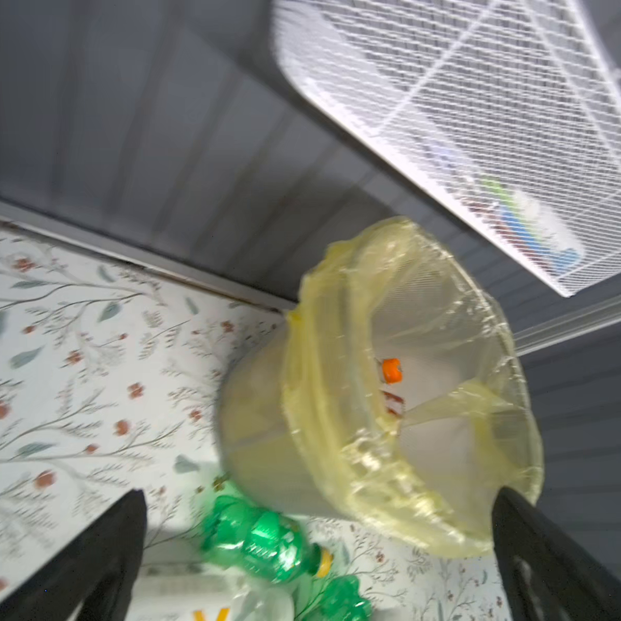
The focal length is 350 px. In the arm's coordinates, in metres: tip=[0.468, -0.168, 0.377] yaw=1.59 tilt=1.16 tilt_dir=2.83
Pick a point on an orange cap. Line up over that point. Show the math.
Orange cap: pixel (390, 370)
Where the gripper would land: (87, 547)
Offset right in the picture: about 0.290 m
Offset up in the picture: about 0.191 m
Picture right, in the arm's axes = (cos(yaw), sin(yaw)) = (cos(1.59), sin(1.59)) = (-0.019, 1.000)
Picture up, in the arm's axes = (-sin(yaw), cos(yaw)) = (-1.000, -0.019)
Move = offset right * picture right + offset up * picture up = 0.290 * (-0.019, 1.000) + 0.191 * (-1.000, -0.019) = (-0.197, 0.286) m
Target = tip + move = (0.468, -0.168) + (-0.197, 0.286) = (0.271, 0.118) m
Distance to move = sqrt((-0.197)^2 + 0.286^2) = 0.347 m
Lined up before moving (within 0.02 m)? 0.347 >= 0.02, so no
